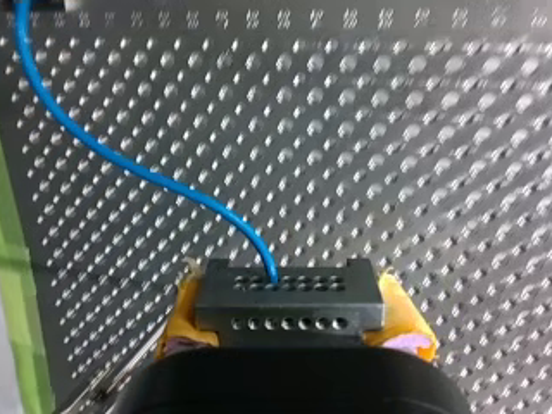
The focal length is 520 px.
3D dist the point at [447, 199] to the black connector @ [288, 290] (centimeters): 23.5
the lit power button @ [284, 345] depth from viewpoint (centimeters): not in this picture
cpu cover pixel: not in frame
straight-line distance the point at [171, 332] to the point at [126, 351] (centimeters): 37.6
